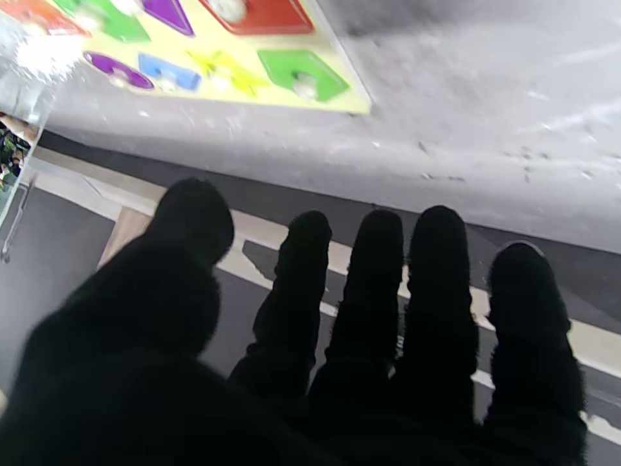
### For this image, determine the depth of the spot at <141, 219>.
Its depth is about 67.8 centimeters.

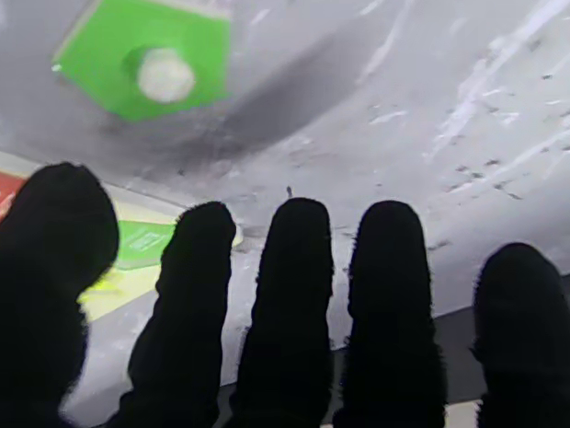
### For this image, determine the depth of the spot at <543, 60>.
Its depth is about 16.4 centimeters.

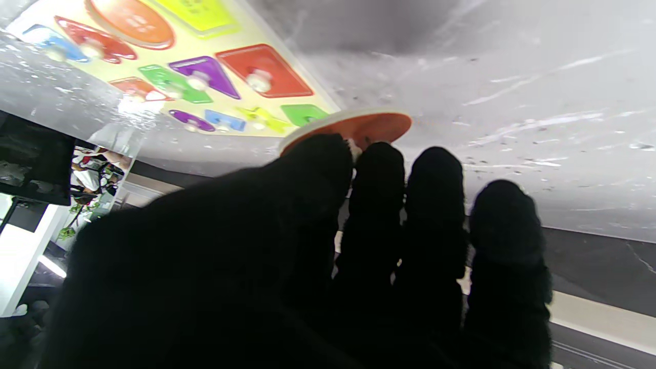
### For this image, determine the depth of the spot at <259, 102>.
Its depth is about 22.3 centimeters.

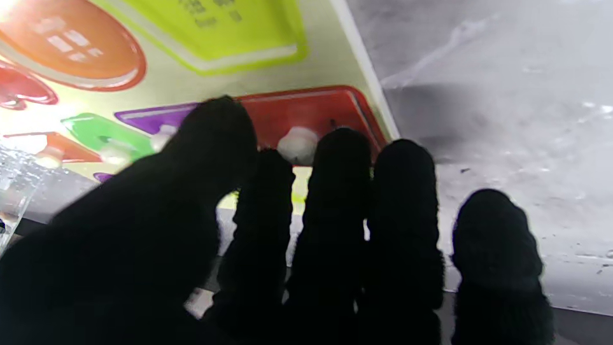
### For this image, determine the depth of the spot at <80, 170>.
Its depth is about 22.7 centimeters.

